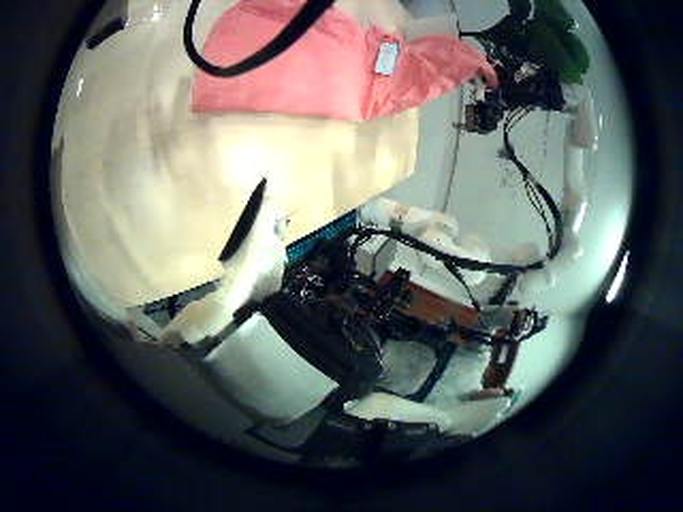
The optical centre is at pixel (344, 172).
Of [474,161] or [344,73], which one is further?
[474,161]

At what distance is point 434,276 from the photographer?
135.4 centimetres

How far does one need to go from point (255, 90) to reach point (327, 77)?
0.137 meters

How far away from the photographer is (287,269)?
0.388 m

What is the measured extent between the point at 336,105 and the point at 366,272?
1443 millimetres

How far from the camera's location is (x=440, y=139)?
1.059m

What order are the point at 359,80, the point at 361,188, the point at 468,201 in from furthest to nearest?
the point at 468,201, the point at 361,188, the point at 359,80

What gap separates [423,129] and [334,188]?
3.402 ft

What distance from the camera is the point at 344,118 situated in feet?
1.107

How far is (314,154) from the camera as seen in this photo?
0.322 m

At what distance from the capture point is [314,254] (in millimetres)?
438

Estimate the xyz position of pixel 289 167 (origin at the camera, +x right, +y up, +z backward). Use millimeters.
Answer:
(-100, 10, -285)

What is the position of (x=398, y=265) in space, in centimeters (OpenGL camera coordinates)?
(59.7, -102.6, -158.1)

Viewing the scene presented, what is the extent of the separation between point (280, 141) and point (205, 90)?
0.470 feet

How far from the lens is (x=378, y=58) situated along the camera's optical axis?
35.3 centimetres

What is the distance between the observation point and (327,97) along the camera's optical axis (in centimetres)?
28.0

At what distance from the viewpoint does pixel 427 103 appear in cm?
104.5

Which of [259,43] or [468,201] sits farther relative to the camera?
[468,201]

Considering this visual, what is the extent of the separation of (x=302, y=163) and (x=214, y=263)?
9.64 inches

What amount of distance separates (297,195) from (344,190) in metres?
0.140

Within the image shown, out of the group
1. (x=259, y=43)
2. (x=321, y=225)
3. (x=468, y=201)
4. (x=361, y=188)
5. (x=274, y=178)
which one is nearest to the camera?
(x=259, y=43)

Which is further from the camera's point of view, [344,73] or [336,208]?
[336,208]

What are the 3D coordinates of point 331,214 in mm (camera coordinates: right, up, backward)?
(-31, -105, -399)
